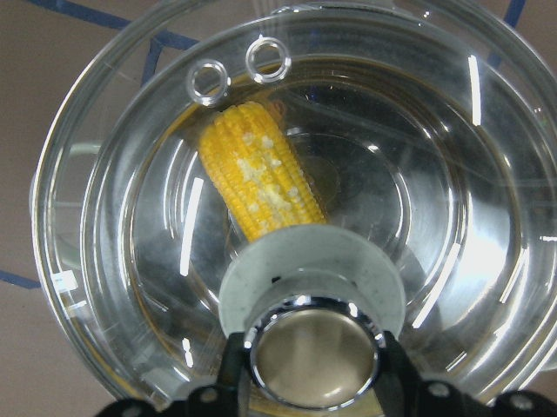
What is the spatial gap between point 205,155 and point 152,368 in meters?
0.118

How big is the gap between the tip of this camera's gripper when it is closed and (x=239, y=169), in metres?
0.107

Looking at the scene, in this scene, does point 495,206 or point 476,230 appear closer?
point 495,206

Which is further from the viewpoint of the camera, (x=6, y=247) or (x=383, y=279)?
(x=6, y=247)

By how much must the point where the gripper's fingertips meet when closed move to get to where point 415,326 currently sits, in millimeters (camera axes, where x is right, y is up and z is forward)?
(75, -18, 99)

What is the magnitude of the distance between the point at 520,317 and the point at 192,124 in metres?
0.195

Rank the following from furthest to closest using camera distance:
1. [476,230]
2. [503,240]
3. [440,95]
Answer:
1. [476,230]
2. [503,240]
3. [440,95]

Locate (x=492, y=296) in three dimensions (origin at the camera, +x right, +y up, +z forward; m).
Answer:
(0.116, -0.048, 0.221)

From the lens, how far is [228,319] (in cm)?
15.7

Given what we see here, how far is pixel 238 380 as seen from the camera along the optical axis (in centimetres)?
12.1

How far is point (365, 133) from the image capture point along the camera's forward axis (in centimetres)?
26.4

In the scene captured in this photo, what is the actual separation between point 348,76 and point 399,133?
0.165 ft

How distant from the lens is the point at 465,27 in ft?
0.543

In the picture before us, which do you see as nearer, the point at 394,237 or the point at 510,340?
the point at 510,340

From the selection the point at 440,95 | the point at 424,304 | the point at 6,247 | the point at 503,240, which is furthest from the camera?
the point at 6,247

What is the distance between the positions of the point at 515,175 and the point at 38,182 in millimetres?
217

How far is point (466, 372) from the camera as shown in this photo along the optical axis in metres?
0.211

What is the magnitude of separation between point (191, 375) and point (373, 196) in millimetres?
162

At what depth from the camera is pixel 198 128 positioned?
0.729ft

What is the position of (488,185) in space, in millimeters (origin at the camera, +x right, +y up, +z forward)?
(113, 13, 220)

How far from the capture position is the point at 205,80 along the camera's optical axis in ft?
0.584

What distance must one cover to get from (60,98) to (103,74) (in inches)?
7.29

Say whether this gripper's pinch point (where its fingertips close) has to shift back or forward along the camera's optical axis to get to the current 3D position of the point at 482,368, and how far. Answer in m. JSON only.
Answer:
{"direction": "forward", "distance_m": 0.047}

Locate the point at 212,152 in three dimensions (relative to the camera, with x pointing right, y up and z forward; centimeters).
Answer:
(-3.8, 3.1, 22.6)

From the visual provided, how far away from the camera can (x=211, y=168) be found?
0.756 feet

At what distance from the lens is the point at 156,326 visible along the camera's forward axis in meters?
0.223

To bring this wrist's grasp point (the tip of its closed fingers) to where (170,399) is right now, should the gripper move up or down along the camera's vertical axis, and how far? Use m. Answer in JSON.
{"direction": "down", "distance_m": 0.042}
